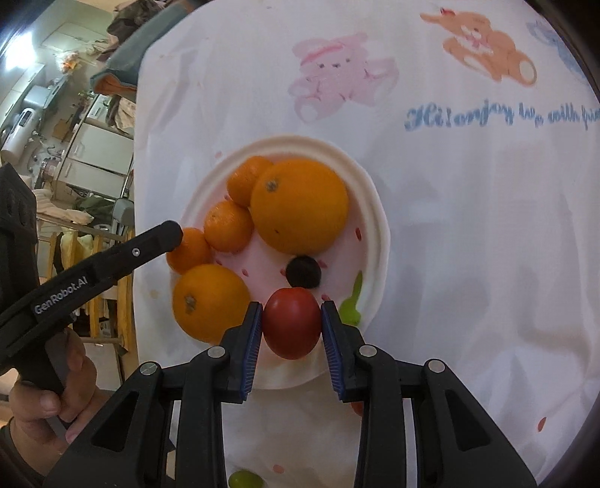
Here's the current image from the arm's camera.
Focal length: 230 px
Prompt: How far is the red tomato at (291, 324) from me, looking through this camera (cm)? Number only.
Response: 10.9

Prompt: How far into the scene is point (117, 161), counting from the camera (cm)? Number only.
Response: 182.3

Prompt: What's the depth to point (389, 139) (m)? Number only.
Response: 0.138

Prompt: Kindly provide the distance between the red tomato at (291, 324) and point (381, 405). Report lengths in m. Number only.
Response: 0.064

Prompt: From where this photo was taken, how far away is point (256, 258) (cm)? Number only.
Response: 19.2

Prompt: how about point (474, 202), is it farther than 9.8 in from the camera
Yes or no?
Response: no

